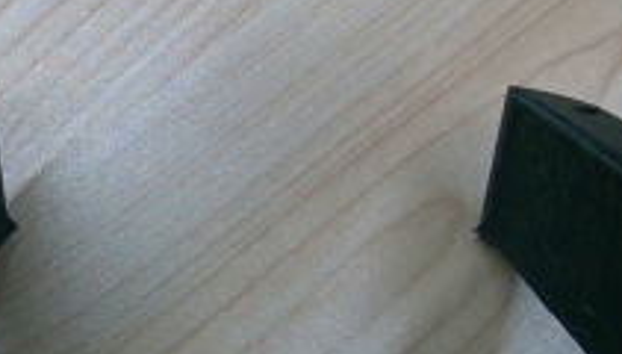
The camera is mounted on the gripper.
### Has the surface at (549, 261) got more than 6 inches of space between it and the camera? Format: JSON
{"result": false}

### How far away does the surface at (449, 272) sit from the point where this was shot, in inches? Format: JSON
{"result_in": 4.3}

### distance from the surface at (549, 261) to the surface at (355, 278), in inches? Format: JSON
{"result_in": 1.2}

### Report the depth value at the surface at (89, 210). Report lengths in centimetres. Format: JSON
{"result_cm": 10.3}

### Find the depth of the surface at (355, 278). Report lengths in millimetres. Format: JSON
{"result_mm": 106}

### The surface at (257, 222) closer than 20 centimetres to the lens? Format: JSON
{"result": true}

